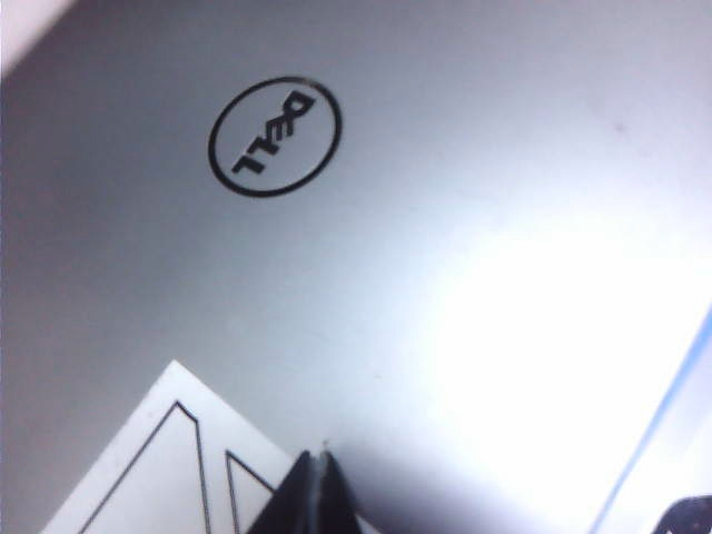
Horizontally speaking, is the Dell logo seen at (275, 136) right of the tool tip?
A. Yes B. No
B
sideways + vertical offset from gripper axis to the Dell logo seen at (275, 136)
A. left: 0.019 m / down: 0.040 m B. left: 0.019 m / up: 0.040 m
B
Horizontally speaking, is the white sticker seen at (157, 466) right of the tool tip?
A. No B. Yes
A
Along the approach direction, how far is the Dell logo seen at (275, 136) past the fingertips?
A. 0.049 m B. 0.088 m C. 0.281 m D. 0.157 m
B
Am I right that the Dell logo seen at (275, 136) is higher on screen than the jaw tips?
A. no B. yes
B
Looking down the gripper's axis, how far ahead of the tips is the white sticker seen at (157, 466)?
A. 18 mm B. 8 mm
A
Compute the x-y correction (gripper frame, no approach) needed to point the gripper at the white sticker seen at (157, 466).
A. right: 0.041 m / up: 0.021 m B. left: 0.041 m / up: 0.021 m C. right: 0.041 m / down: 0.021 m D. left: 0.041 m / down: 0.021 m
D
